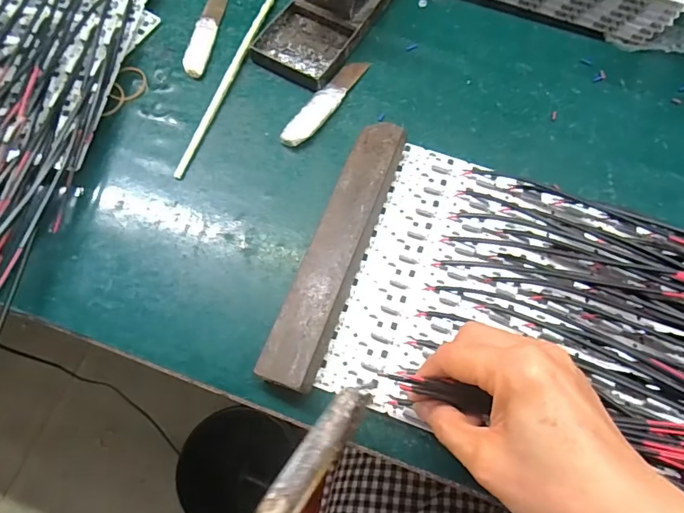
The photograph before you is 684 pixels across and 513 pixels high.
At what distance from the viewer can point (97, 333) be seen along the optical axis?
29.7cm

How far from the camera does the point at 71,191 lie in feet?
1.080

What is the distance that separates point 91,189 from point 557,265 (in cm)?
34.1

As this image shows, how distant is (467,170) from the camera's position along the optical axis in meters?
0.346

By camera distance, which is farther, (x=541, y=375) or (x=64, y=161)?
(x=64, y=161)

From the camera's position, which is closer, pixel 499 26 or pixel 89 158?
pixel 89 158

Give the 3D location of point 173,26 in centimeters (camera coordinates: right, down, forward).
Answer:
(-14.9, -20.3, 40.2)

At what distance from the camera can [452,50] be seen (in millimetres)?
389

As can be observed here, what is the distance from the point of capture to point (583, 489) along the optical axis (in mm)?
183

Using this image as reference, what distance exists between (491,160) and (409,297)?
0.133 m

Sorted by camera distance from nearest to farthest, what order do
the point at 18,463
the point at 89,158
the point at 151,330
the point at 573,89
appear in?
1. the point at 151,330
2. the point at 89,158
3. the point at 573,89
4. the point at 18,463

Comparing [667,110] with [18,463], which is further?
[18,463]

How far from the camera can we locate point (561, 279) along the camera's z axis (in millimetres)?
312

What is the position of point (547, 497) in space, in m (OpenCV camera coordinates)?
(0.087, 0.102, 0.189)

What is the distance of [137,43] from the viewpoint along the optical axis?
394 mm

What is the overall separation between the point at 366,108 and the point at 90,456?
888 mm

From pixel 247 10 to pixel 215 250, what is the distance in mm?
238

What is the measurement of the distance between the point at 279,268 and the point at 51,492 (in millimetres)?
872

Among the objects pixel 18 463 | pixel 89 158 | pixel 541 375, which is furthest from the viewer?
pixel 18 463

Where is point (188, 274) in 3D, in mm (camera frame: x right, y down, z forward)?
(-106, 12, 315)

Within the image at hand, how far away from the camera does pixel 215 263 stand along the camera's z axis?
12.53 inches

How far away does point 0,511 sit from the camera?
84.6 centimetres

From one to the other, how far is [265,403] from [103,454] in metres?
0.790
